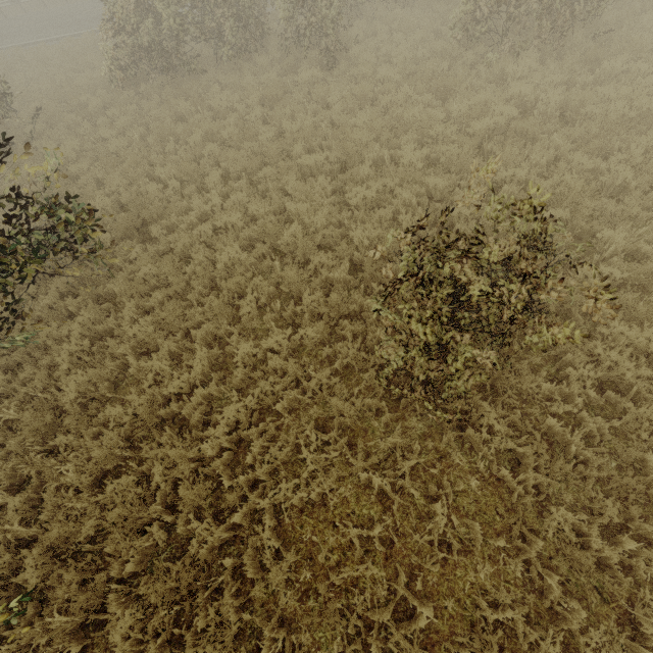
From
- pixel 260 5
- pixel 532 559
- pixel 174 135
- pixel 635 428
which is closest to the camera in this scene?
pixel 532 559

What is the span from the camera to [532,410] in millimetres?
4598

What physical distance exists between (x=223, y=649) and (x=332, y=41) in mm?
14893

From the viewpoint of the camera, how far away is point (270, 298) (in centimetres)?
658

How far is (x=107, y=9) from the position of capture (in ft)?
37.9

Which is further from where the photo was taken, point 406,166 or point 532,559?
point 406,166

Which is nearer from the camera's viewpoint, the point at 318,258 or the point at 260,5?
the point at 318,258

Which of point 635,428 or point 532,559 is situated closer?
point 532,559

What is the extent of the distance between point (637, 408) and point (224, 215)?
25.9ft

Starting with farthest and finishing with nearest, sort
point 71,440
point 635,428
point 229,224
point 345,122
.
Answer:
point 345,122, point 229,224, point 71,440, point 635,428

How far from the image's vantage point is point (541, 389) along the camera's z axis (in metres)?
4.71

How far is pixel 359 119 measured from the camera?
347 inches

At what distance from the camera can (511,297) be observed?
2672 millimetres

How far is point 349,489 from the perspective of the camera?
454cm

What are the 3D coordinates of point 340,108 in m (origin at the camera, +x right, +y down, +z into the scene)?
(0.41, -6.41, 9.60)

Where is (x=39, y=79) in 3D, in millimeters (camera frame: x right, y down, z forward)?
(-13704, -11805, 15578)

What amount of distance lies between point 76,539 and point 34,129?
1445 centimetres

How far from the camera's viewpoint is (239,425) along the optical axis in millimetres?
4895

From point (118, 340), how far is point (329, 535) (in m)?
5.15

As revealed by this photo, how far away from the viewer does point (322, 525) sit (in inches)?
172

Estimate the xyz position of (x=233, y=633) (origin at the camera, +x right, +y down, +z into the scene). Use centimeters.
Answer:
(-103, 338, 360)

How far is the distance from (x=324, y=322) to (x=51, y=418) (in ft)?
16.4

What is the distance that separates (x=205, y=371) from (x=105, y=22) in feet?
47.3
